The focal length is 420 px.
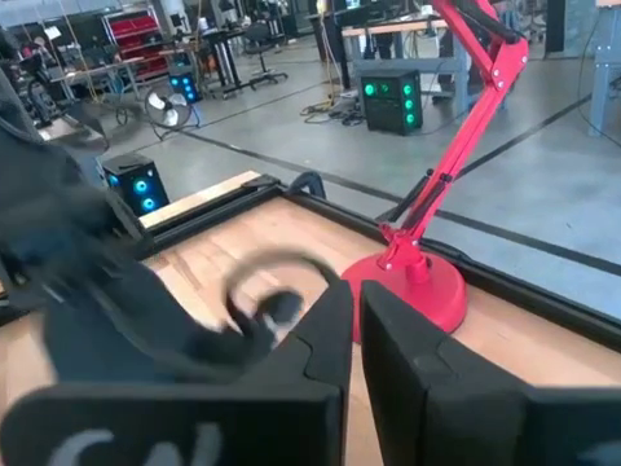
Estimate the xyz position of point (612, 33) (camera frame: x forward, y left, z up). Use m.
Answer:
(2.451, -1.791, 1.184)

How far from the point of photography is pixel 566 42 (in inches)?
153.02

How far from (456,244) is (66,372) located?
2.00m

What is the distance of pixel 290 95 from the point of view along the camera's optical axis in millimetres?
5040

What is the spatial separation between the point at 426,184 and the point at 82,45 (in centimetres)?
485.6

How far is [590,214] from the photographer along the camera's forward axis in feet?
6.61

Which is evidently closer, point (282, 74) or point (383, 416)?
point (383, 416)

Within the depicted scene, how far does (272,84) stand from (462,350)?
18.296 feet

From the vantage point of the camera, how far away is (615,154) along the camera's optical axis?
8.182 ft

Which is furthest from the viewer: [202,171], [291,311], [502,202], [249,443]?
[202,171]

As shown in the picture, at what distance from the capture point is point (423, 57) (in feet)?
11.07

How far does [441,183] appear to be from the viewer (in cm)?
43.3

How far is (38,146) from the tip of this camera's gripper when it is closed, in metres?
0.27

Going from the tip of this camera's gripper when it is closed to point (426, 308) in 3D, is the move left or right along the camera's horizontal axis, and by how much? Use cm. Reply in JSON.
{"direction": "right", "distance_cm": 10.6}

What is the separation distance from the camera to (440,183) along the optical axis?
17.05 inches

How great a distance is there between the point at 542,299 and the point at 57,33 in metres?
4.97

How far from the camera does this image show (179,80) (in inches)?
191.49

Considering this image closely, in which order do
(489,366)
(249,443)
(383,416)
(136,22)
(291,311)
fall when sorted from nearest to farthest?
(249,443) < (489,366) < (383,416) < (291,311) < (136,22)

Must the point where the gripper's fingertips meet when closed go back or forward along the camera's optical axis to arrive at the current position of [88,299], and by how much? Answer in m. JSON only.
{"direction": "forward", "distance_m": 0.101}

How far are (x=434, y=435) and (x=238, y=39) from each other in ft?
18.94

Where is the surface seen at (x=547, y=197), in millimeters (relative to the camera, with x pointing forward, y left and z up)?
(2221, -1269, 190)

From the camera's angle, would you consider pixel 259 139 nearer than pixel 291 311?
No

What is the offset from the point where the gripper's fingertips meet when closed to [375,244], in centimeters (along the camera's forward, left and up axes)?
(49.5, -8.1, 0.3)

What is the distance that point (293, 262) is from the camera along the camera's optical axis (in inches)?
23.64

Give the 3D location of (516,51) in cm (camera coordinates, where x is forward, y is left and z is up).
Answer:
(41.6, -20.7, 18.2)

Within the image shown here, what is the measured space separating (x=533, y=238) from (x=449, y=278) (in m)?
1.71

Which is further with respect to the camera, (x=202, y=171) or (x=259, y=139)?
(x=259, y=139)
